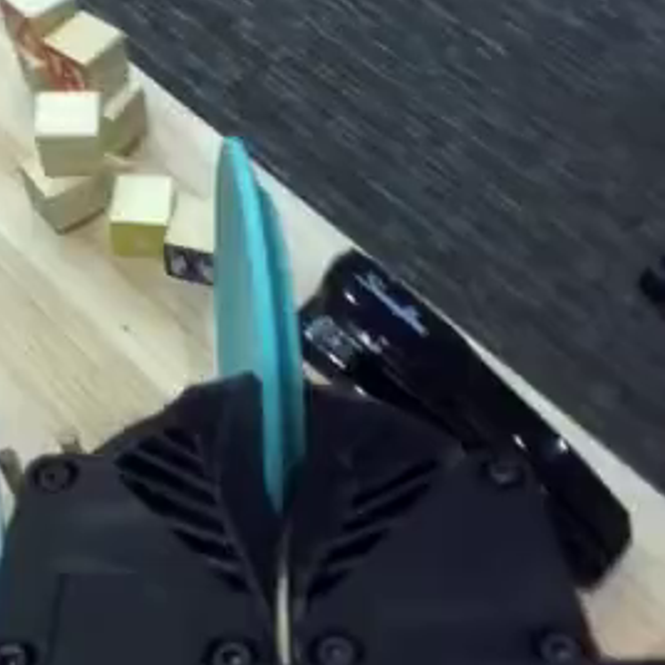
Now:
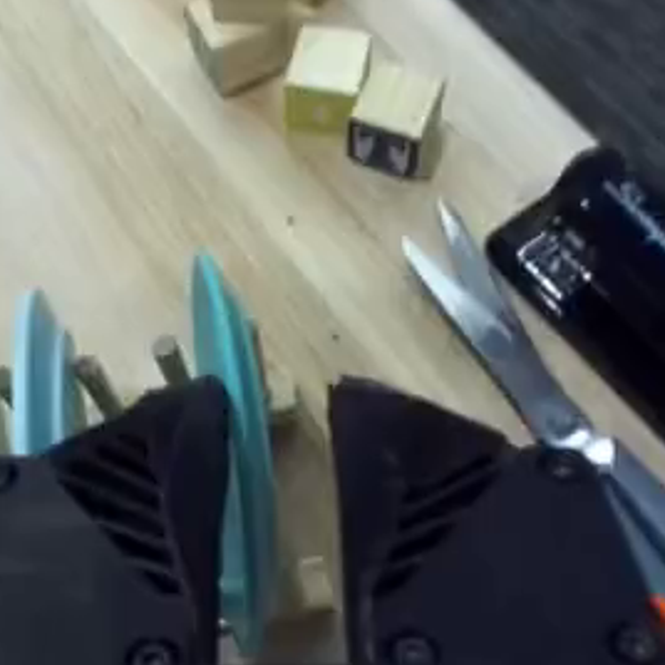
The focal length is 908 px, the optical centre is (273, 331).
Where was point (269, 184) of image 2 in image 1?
[104, 300]
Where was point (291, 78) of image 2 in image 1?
[114, 215]
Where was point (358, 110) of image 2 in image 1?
[170, 235]
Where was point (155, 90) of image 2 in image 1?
out of view
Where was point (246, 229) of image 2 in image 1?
[89, 338]
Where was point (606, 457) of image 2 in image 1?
hidden
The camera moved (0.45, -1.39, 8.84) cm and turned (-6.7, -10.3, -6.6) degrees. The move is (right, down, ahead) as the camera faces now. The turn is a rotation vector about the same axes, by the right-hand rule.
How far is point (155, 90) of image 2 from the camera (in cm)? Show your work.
Same point in image 1: out of view, so can't triangulate
Estimated depth ≈ 39.6 cm
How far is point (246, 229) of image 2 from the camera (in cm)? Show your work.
Same point in image 1: (89, 338)
Lens distortion: small
Corrected for the turn = (89, 338) rotated by (6.7, 10.3, 6.6) degrees = (260, 221)
Disparity in x = 260 - 246 = 14 px
Pixels from centre = 260 - 273 = -13 px
Depth = (focal length × move right - pixels from centre × move ahead) / disparity = (908 × 0.45 - (-13) × 8.84) / 14 = (408.6 - (-114.92)) / 14 = 523.52 / 14 = 37.4 cm
